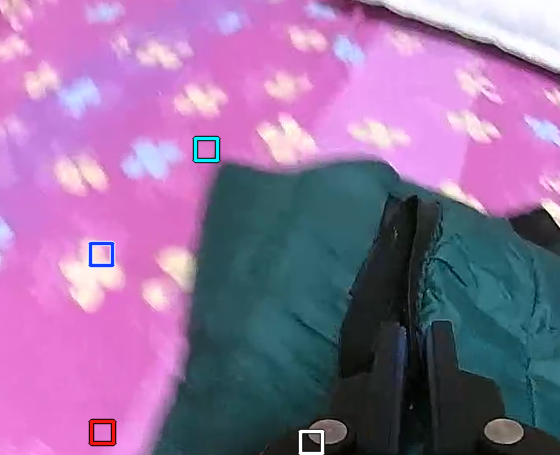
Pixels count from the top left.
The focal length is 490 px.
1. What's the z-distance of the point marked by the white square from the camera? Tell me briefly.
Close to 0.08m.
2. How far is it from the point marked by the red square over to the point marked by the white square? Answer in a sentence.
I get 0.17m.
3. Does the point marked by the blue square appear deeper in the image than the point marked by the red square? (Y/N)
Y
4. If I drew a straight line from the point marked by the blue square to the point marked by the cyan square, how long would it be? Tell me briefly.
Around 0.11m, point to point.
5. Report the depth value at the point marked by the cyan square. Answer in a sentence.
The camera is 0.34m from the point marked by the cyan square.
